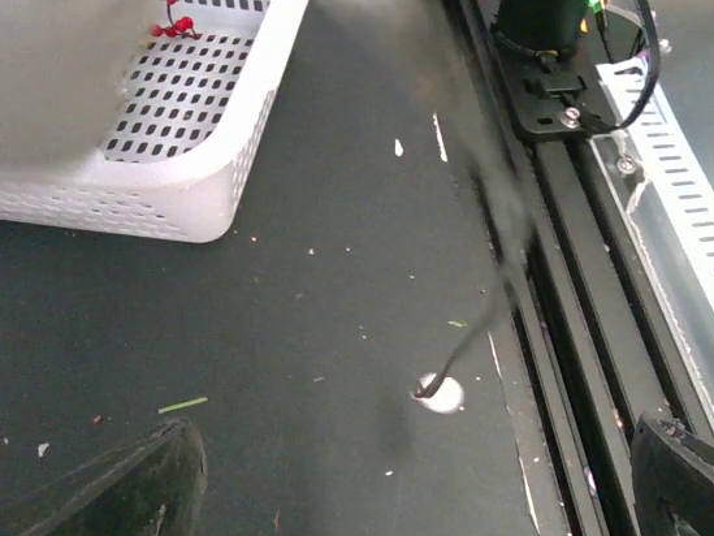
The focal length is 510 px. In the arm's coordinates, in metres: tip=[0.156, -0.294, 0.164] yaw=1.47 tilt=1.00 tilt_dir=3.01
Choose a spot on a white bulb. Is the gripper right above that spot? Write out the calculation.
White bulb: at (449, 397)
Spot straight below the gripper: (407, 527)
Error right in the image ≈ 0.020 m
Error up in the image ≈ 0.059 m
Image right, in the arm's axes = (cos(yaw), sin(yaw)) = (cos(1.47), sin(1.47)) = (0.101, 0.995)
Image up, in the arm's axes = (-sin(yaw), cos(yaw)) = (-0.995, 0.101)
Move = error right × image right + error up × image up = 0.020 × (0.101, 0.995) + 0.059 × (-0.995, 0.101) = (-0.057, 0.026) m
Goal = tip + move = (0.156, -0.294) + (-0.057, 0.026) = (0.099, -0.268) m
Length of the move = √((-0.057)² + 0.026²) = 0.063 m
Lined up (within 0.02 m)? 0.063 ≥ 0.02, so no
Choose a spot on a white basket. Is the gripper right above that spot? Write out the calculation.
White basket: at (165, 176)
Spot straight below the gripper: (407, 527)
Error right in the image ≈ -0.094 m
Error up in the image ≈ 0.106 m
Image right, in the arm's axes = (cos(yaw), sin(yaw)) = (cos(1.47), sin(1.47)) = (0.101, 0.995)
Image up, in the arm's axes = (-sin(yaw), cos(yaw)) = (-0.995, 0.101)
Move = error right × image right + error up × image up = -0.094 × (0.101, 0.995) + 0.106 × (-0.995, 0.101) = (-0.115, -0.083) m
Goal = tip + move = (0.156, -0.294) + (-0.115, -0.083) = (0.041, -0.377) m
Length of the move = √((-0.115)² + (-0.083)²) = 0.142 m
Lined up (within 0.02 m)? 0.142 ≥ 0.02, so no
